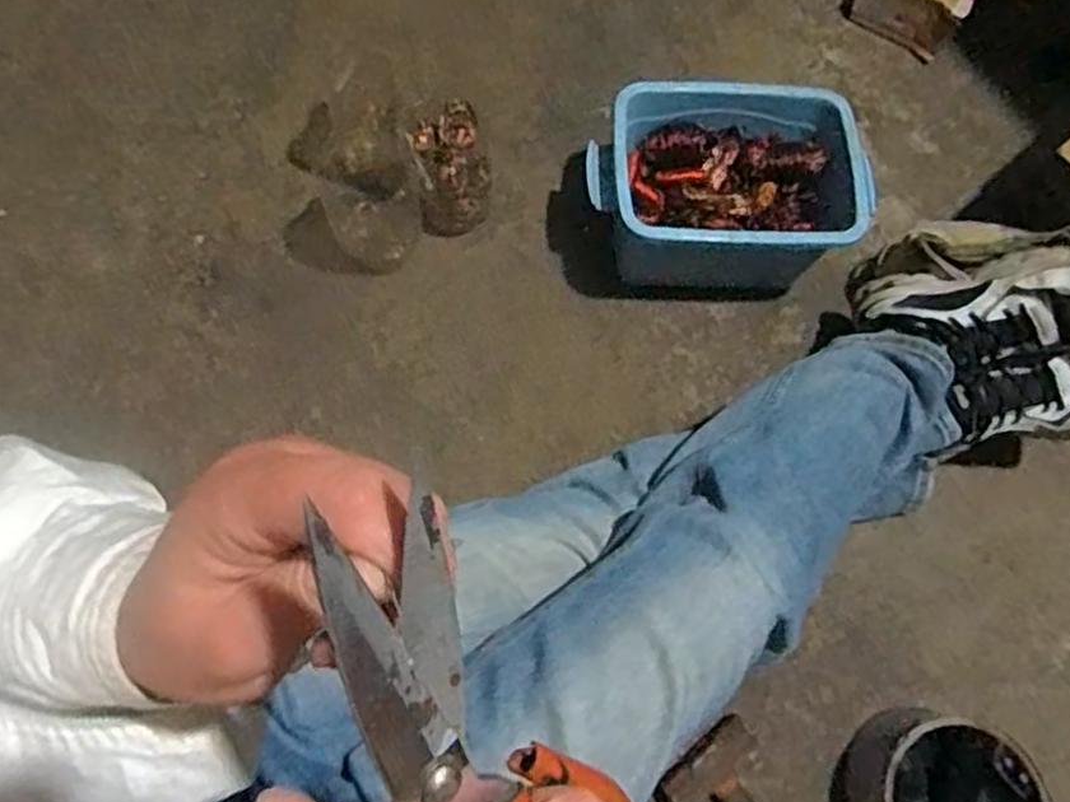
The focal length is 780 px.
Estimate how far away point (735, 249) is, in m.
0.812
